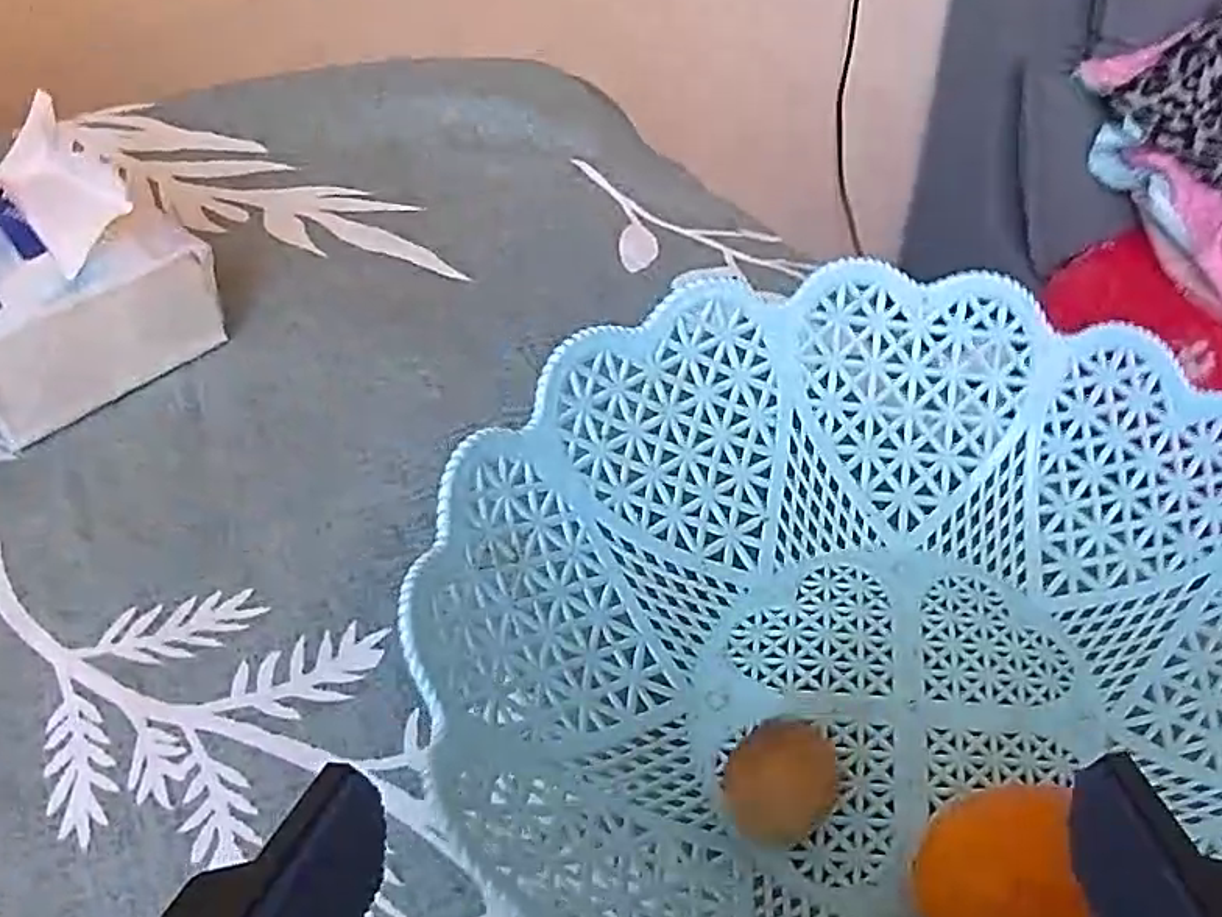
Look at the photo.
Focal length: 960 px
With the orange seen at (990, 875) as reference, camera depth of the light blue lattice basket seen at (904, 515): farther.
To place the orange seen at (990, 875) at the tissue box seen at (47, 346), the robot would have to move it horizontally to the left in the image.
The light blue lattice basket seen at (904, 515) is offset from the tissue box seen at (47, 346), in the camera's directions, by 26.2 cm right, 5.2 cm down and 2.0 cm forward.
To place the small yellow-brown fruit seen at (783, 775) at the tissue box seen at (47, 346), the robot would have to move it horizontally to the left in the image.
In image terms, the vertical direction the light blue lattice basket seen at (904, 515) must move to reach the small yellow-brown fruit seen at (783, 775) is down.
